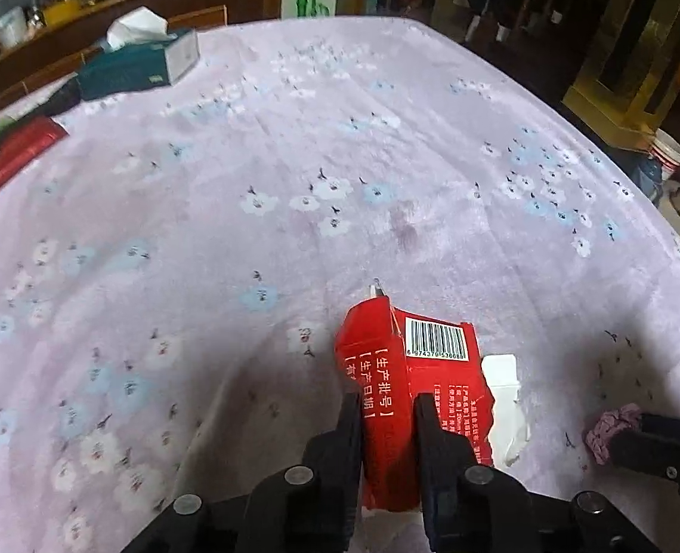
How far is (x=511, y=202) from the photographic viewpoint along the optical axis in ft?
0.806

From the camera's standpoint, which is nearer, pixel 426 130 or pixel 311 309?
pixel 311 309

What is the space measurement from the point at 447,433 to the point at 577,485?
10.8cm

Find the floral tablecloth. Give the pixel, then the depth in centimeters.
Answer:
(272,181), 24.8 centimeters

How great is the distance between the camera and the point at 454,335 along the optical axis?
152 mm

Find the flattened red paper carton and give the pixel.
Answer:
(416, 390)

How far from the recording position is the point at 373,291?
0.192 m

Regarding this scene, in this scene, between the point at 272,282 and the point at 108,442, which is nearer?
the point at 108,442

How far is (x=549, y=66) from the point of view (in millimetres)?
2053

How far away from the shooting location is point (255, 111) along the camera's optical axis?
311 millimetres

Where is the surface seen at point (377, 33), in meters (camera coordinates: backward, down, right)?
(-0.491, -0.388, 0.046)

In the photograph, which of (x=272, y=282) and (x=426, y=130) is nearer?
(x=272, y=282)

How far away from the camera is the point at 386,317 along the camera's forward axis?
116 mm

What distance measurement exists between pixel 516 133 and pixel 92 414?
405 mm

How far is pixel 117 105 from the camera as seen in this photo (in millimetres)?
340

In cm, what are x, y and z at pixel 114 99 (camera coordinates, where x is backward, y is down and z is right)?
(-35.0, -22.0, -28.2)

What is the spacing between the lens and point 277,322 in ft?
0.598

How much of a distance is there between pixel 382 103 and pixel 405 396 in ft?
1.004

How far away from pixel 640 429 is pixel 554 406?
0.167 feet
